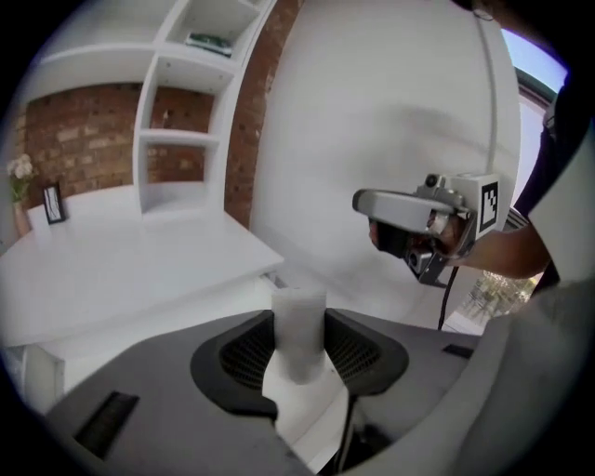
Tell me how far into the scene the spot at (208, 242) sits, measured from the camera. The estimated depth of the spot at (208, 242) from the camera is 32.3 centimetres.
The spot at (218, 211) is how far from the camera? Seen from the camera, the spot at (218, 211) lies at a depth of 49.1 centimetres.
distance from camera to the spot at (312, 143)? In this image, the depth of the spot at (312, 143) is roughly 61.0 centimetres.
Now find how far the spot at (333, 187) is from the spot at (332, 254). The real-world distance between the spot at (332, 254) and the spot at (333, 187) is approximately 31.0 centimetres.
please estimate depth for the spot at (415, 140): The depth at the spot at (415, 140) is 37.6 centimetres.
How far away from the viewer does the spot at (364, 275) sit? Looking through the camera, the spot at (364, 275) is about 54.2 centimetres away.
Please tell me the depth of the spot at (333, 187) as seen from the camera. The distance between the camera and the spot at (333, 187) comes out to 61.1 centimetres.
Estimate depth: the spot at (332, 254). The camera is separated from the spot at (332, 254) by 63.5 centimetres.
